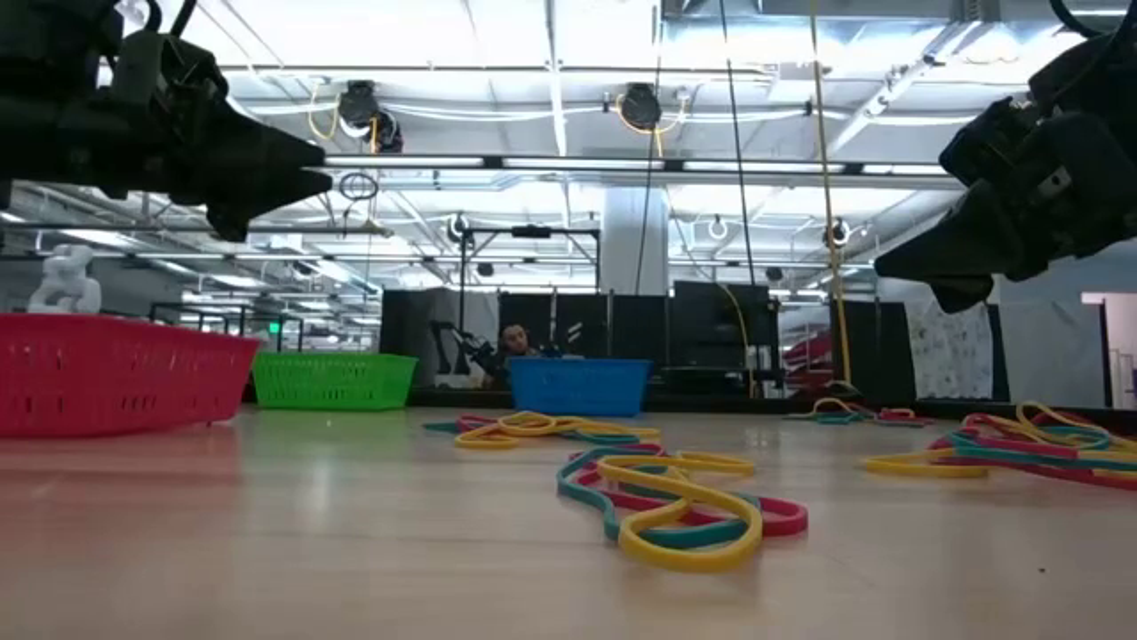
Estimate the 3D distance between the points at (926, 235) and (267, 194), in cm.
46.8
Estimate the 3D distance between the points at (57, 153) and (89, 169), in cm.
2.1
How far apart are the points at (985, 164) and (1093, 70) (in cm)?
8.0
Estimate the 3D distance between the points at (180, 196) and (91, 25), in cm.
12.6
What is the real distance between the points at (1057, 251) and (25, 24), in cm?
66.7
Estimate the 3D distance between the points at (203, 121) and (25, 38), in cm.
12.8
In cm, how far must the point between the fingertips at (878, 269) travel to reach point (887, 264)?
0.7
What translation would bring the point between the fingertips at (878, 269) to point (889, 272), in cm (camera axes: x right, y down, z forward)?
0.3, 0.3, -0.7
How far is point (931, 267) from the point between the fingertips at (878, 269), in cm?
3.1
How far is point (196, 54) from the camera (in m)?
0.405
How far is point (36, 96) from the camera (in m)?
0.372
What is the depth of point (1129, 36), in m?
0.369
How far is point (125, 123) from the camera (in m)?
0.323
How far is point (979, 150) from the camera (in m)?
0.400
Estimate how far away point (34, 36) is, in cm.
37.0
